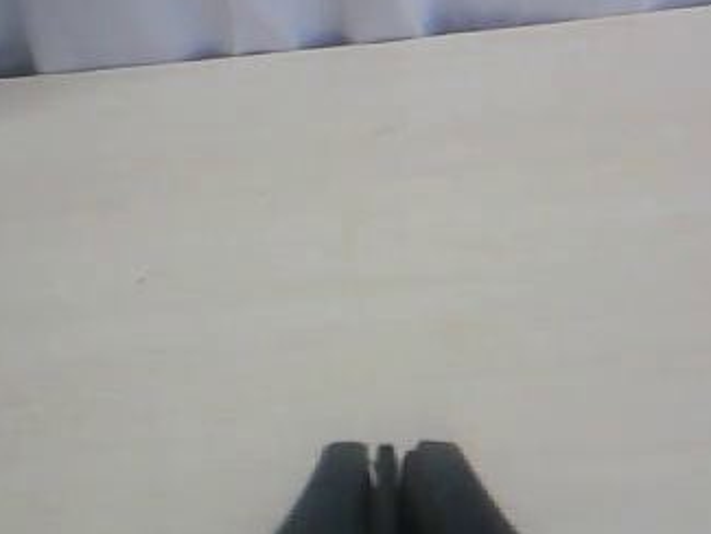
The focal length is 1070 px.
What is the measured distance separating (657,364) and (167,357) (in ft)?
0.64

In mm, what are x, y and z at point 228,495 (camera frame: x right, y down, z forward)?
(-44, 79, 372)

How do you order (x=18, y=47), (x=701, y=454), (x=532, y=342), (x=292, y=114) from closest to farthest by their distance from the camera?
(x=701, y=454), (x=532, y=342), (x=292, y=114), (x=18, y=47)

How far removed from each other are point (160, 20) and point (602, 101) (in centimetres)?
28.2

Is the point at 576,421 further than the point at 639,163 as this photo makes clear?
No

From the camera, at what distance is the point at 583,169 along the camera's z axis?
0.52 meters

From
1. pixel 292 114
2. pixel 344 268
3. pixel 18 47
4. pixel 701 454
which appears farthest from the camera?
pixel 18 47

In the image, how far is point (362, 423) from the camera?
0.41 m

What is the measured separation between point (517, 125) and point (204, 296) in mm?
199

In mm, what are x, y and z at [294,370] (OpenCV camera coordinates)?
(-24, 41, 424)

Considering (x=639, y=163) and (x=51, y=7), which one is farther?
(x=51, y=7)

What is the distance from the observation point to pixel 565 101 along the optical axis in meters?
0.59

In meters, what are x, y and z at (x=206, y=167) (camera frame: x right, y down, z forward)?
(-0.078, -0.052, 0.574)

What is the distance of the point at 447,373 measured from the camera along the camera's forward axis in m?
0.41

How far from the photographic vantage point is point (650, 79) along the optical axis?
598 millimetres

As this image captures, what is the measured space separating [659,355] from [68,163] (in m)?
0.35

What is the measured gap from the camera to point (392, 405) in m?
0.40

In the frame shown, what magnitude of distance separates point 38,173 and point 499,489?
1.107 feet

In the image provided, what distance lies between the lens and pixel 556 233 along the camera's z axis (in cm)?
47.8

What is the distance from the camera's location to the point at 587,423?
0.37 metres

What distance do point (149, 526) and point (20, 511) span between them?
0.05 metres

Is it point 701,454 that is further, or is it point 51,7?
point 51,7

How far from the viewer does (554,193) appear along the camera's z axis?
507 millimetres
